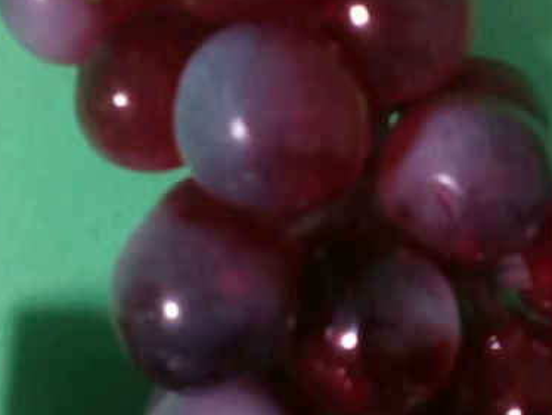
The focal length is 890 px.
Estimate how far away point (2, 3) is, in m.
0.111
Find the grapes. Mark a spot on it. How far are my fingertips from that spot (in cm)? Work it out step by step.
Where the fingertips would meet: pixel (269, 392), depth ≈ 12.0 cm
Grapes: pixel (282, 142), depth ≈ 7.9 cm
Forward = object depth - fingertip depth = 7.9 - 12.0 = -4.1 cm
Right of the fingertips ≈ 0.0 cm
Down from the fingertips ≈ -3.3 cm
Distance = √(forward² + right² + down²) = √((-4.1)² + 0.0² + (-3.3)²) = 5.3 cm
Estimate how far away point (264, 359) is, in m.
0.084
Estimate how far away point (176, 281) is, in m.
0.081
